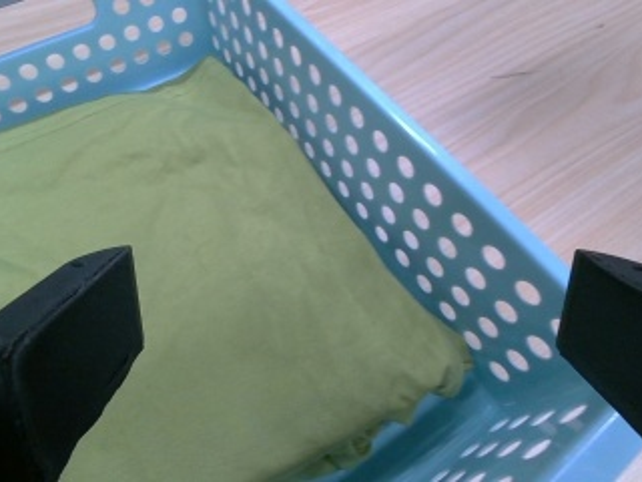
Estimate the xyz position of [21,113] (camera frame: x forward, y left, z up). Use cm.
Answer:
(24.5, 17.3, 7.4)

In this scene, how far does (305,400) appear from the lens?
6.20 inches

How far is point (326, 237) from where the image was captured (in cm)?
19.7

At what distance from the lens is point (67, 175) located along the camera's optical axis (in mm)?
218

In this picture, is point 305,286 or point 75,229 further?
point 75,229

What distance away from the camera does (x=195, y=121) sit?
22.9cm

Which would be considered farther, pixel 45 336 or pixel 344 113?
pixel 344 113

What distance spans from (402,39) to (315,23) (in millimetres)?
63

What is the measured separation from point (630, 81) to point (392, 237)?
22.3cm

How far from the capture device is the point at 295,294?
7.24 inches

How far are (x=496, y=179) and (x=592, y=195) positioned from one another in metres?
0.053

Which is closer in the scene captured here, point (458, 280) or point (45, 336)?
point (45, 336)

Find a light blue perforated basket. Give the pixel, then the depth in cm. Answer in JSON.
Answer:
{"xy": [444, 219], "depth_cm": 15.7}

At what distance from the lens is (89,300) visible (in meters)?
0.070

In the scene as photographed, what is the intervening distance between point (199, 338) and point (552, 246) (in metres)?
0.181

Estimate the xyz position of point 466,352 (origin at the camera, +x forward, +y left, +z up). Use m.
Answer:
(0.179, -0.059, -0.045)

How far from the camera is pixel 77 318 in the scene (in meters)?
0.067

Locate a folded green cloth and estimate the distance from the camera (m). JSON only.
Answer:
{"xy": [155, 280], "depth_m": 0.192}

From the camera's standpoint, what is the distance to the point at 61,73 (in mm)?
243
